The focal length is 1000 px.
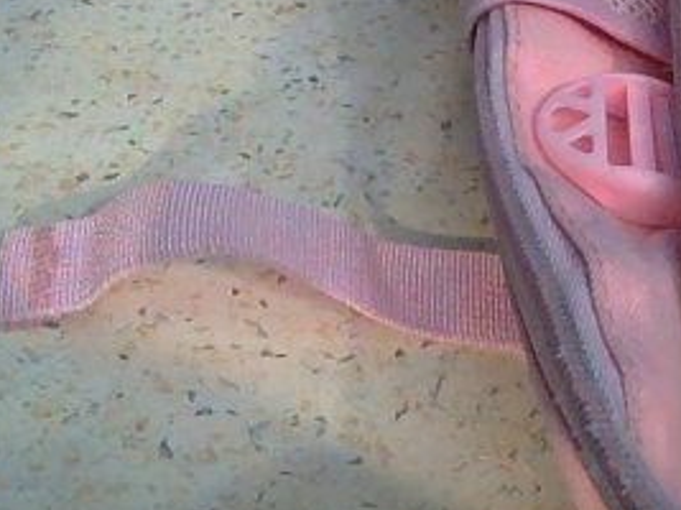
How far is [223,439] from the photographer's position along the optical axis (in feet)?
0.62

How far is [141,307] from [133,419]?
0.03 meters

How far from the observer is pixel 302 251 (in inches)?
8.57

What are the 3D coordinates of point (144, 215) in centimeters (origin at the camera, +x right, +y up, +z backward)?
(-4.4, 0.9, -22.3)

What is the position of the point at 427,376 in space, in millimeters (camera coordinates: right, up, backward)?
(17, -24, -199)

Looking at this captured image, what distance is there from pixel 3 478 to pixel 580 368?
0.10 metres

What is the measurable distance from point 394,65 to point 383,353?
9.4cm

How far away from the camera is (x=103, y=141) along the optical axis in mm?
241

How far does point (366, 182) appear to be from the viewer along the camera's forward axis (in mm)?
234

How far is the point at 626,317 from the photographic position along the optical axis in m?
0.16

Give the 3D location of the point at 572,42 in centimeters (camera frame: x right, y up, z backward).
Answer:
(4.9, 4.5, -20.8)

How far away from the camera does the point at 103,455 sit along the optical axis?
18.5cm

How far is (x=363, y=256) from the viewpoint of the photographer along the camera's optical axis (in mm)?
218

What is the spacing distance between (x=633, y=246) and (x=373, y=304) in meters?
0.06

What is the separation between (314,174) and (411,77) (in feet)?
0.15

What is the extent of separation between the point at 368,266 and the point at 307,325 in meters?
0.02

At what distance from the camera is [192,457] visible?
7.29 inches

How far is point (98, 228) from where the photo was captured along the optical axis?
22.0cm
